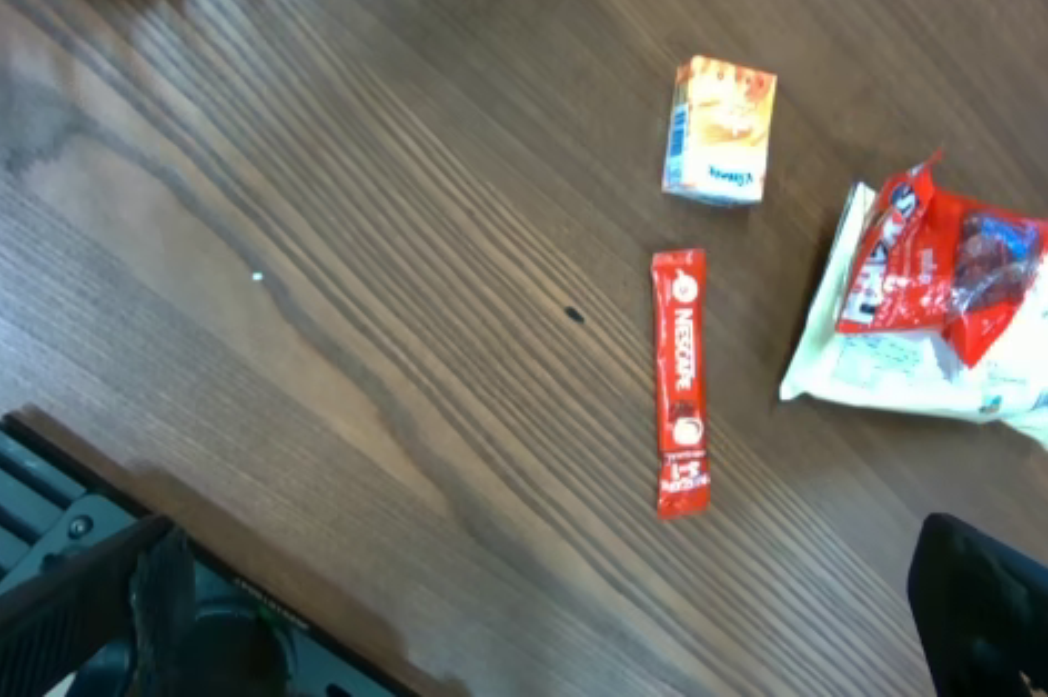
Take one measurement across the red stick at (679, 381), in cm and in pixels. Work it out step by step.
Actual span ≈ 15.8 cm
Edges: (677, 249), (683, 515)
Apparent span = √((683 − 677)² + (515 − 249)²) = 266 px
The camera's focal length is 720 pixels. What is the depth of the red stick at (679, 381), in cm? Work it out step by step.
Depth = focal length × actual span ÷ apparent span = 720 × 15.8 ÷ 266 = 42.8 cm
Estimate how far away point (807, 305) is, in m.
0.45
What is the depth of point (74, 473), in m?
0.33
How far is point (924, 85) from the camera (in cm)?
47.0
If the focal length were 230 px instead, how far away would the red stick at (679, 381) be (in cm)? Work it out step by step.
Depth = focal length × actual span ÷ apparent span = 230 × 15.8 ÷ 266 = 13.7 cm
